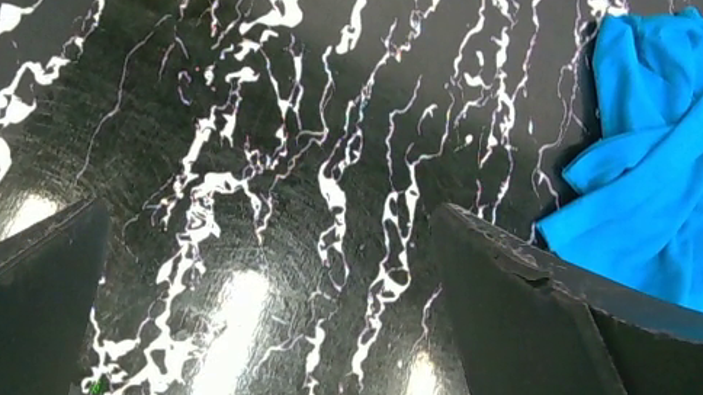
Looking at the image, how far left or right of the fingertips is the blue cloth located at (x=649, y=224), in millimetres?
296 right
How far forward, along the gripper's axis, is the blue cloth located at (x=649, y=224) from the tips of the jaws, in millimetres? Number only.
160
